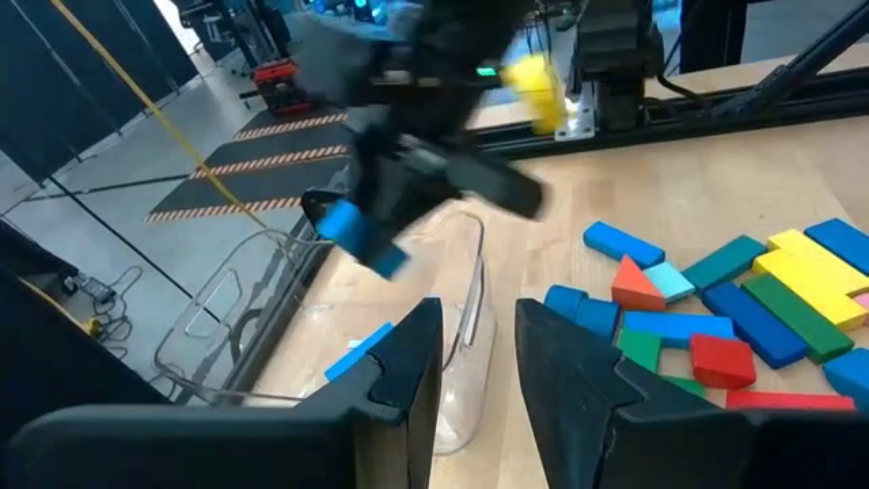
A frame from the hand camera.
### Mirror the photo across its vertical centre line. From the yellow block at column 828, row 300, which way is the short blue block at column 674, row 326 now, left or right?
Right

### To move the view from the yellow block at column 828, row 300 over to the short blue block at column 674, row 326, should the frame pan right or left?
Left

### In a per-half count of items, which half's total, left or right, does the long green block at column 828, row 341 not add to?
Left

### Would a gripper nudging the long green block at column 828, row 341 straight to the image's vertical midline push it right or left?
Left

